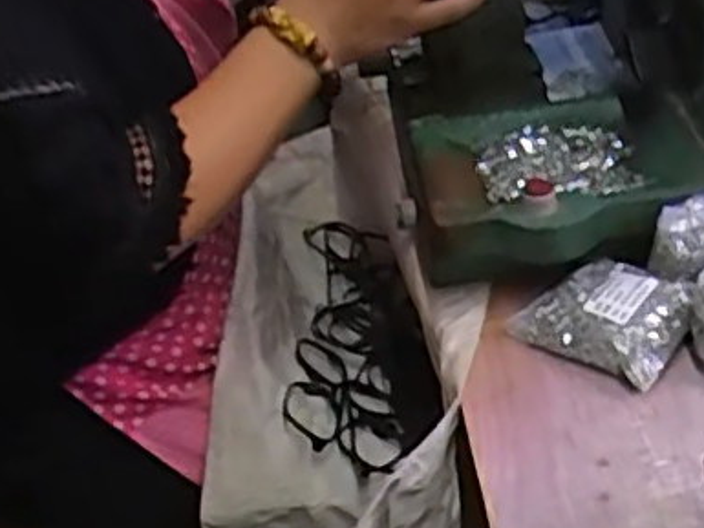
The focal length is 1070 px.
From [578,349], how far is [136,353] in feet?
1.15

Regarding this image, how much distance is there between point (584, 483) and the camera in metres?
0.56

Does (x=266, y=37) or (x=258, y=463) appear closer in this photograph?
(x=266, y=37)

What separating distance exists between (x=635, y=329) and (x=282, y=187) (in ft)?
1.91

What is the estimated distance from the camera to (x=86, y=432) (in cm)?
81.8

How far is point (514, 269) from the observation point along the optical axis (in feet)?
2.26

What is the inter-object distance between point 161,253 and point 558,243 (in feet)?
0.80

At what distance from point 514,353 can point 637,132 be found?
0.657 feet

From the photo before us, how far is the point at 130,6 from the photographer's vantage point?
2.291 feet

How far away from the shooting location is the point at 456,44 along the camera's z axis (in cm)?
74.2

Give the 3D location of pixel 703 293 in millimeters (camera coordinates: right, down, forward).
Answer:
(202, 17, 603)

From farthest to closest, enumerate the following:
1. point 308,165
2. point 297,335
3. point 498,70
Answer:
point 308,165, point 297,335, point 498,70

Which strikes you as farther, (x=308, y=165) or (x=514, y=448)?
(x=308, y=165)

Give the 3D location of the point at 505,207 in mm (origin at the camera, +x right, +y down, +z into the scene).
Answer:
(95, -35, 660)

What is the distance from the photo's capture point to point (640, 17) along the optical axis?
74.5 centimetres

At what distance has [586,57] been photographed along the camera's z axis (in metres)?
0.94

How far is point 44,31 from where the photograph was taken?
2.055 feet

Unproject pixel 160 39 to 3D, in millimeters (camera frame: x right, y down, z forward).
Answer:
(-122, -143, 706)

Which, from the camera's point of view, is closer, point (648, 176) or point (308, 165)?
point (648, 176)

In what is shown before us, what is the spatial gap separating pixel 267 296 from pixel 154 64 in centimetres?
27.5

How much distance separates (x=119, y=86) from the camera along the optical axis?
625mm

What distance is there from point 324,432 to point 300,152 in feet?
1.39

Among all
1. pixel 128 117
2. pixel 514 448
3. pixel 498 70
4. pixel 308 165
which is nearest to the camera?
pixel 514 448
